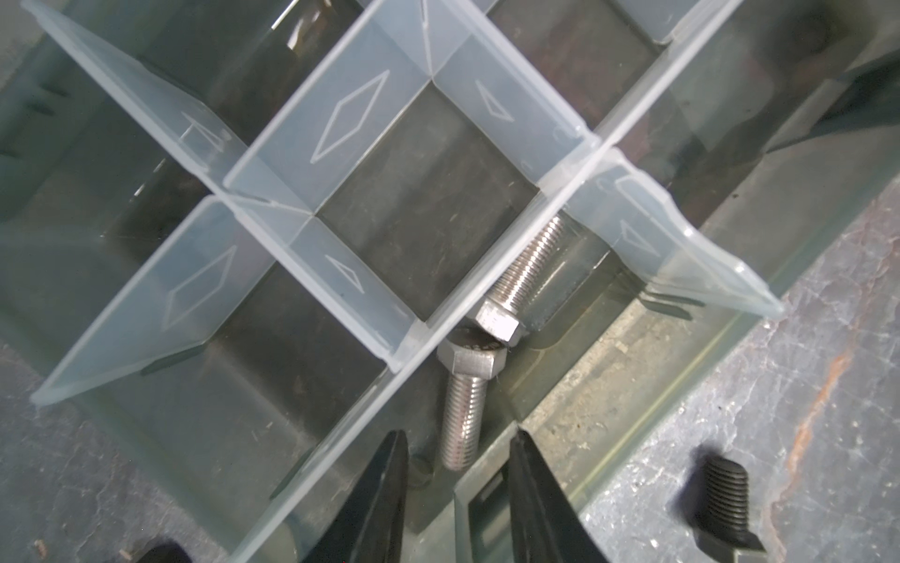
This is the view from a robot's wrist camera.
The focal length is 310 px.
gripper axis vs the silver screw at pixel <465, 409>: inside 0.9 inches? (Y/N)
Y.

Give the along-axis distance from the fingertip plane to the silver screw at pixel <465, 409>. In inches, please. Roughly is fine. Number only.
1

